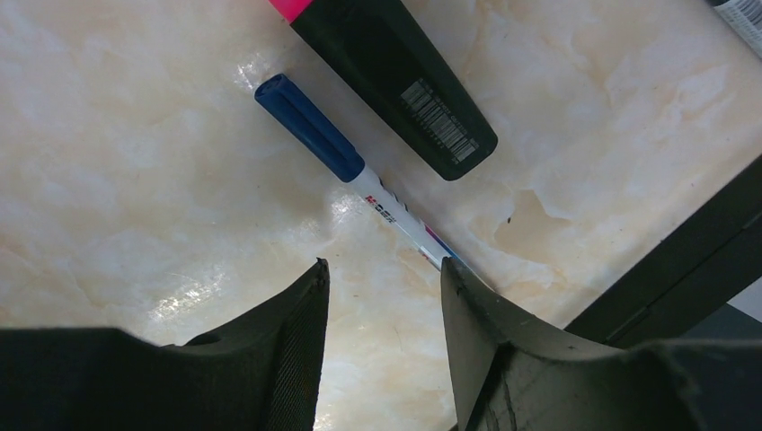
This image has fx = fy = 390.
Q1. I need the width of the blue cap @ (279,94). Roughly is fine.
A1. 1 cm wide.

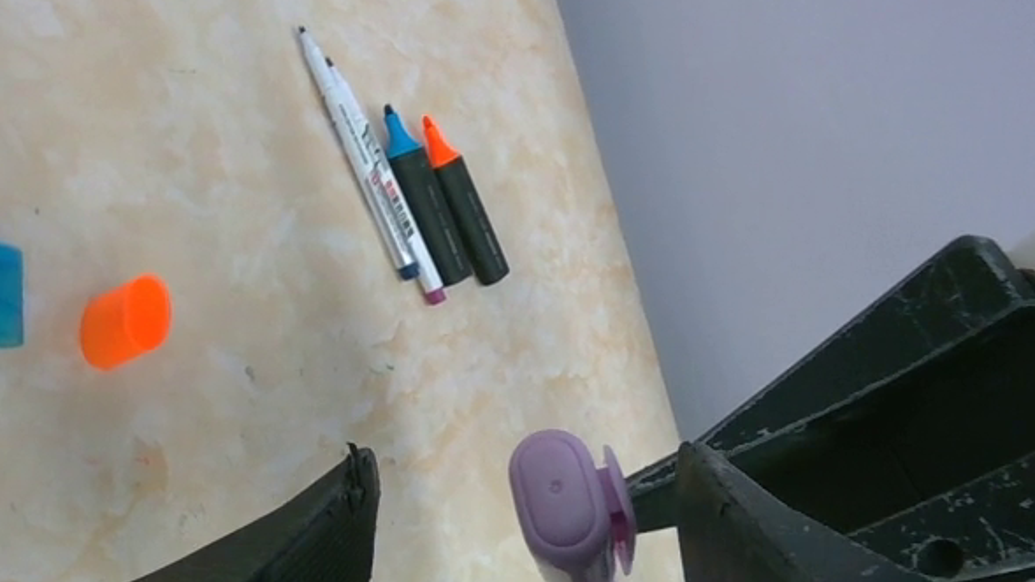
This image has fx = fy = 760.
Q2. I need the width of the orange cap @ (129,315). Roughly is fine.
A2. 2 cm wide.

